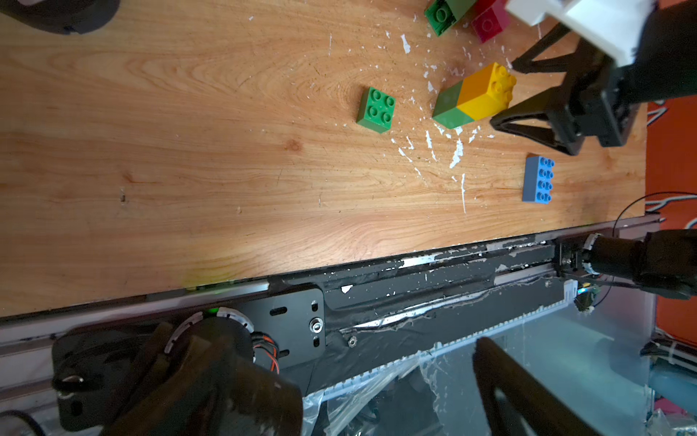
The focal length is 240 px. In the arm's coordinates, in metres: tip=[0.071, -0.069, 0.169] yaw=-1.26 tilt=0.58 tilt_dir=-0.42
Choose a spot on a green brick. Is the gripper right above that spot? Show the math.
Green brick: at (376, 111)
Spot straight below the gripper: (289, 259)
Error right in the picture ≈ 0.085 m
Error up in the picture ≈ 0.136 m
Picture right, in the arm's axes = (cos(yaw), sin(yaw)) = (cos(-1.26), sin(-1.26)) = (0.306, -0.952)
Picture up, in the arm's axes = (-sin(yaw), cos(yaw)) = (0.952, 0.306)
Move = error right · picture right + error up · picture up = 0.085 · (0.306, -0.952) + 0.136 · (0.952, 0.306) = (0.155, -0.039) m
Goal = tip + move = (0.071, -0.069) + (0.155, -0.039) = (0.226, -0.108) m
Length of the move = √(0.155² + (-0.039)²) = 0.160 m
Lined up (within 0.02 m)? 0.160 ≥ 0.02, so no
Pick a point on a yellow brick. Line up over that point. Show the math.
Yellow brick: at (485, 99)
Spot straight below the gripper: (289, 259)
Error right in the picture ≈ 0.182 m
Error up in the picture ≈ 0.146 m
Picture right, in the arm's axes = (cos(yaw), sin(yaw)) = (cos(-1.26), sin(-1.26)) = (0.306, -0.952)
Picture up, in the arm's axes = (-sin(yaw), cos(yaw)) = (0.952, 0.306)
Move = error right · picture right + error up · picture up = 0.182 · (0.306, -0.952) + 0.146 · (0.952, 0.306) = (0.195, -0.129) m
Goal = tip + move = (0.071, -0.069) + (0.195, -0.129) = (0.266, -0.198) m
Length of the move = √(0.195² + (-0.129)²) = 0.234 m
Lined up to begin with (within 0.02 m)? 0.234 ≥ 0.02, so no
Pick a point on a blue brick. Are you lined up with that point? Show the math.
Blue brick: at (538, 186)
Spot straight below the gripper: (289, 259)
Error right in the picture ≈ 0.351 m
Error up in the picture ≈ 0.068 m
Picture right, in the arm's axes = (cos(yaw), sin(yaw)) = (cos(-1.26), sin(-1.26)) = (0.306, -0.952)
Picture up, in the arm's axes = (-sin(yaw), cos(yaw)) = (0.952, 0.306)
Move = error right · picture right + error up · picture up = 0.351 · (0.306, -0.952) + 0.068 · (0.952, 0.306) = (0.172, -0.313) m
Goal = tip + move = (0.071, -0.069) + (0.172, -0.313) = (0.243, -0.382) m
Length of the move = √(0.172² + (-0.313)²) = 0.357 m
Lined up (within 0.02 m)? 0.357 ≥ 0.02, so no
